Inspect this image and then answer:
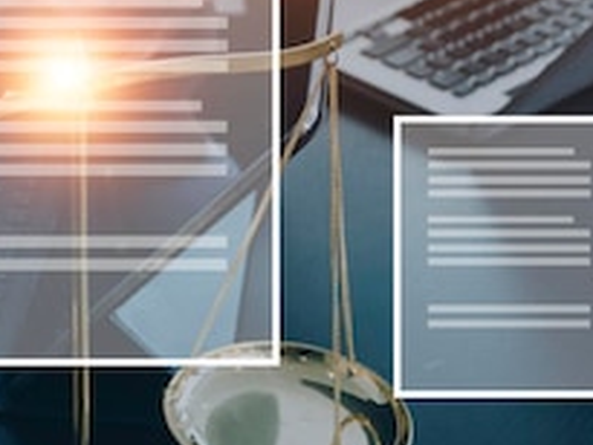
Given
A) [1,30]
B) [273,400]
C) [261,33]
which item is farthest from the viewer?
[1,30]

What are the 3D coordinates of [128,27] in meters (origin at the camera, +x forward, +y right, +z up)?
(1.26, -0.13, 0.15)

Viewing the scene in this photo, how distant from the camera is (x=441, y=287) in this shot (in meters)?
1.09

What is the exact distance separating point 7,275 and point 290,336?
0.61ft

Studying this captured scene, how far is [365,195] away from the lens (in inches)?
46.2

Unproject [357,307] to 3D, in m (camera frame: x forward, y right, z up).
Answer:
(1.06, 0.04, -0.05)

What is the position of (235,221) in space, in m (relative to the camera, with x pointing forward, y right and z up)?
(0.90, -0.03, 0.00)

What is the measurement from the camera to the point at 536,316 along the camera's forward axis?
3.53ft

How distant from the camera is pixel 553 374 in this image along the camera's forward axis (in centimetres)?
103

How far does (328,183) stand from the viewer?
1.18m

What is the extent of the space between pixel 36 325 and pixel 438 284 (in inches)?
10.8

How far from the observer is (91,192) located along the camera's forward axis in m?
1.06

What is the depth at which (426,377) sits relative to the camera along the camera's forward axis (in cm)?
102

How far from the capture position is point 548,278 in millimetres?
1104

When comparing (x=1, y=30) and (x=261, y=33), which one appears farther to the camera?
(x=1, y=30)

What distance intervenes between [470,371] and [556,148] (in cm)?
27

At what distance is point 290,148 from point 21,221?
0.88ft

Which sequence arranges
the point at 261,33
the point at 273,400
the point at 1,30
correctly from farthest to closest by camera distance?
the point at 1,30
the point at 261,33
the point at 273,400

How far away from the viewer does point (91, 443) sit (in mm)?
938

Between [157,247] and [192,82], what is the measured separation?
0.18 meters

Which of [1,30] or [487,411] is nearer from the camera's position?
[487,411]

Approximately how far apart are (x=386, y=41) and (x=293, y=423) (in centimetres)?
56

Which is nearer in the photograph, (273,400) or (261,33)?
(273,400)
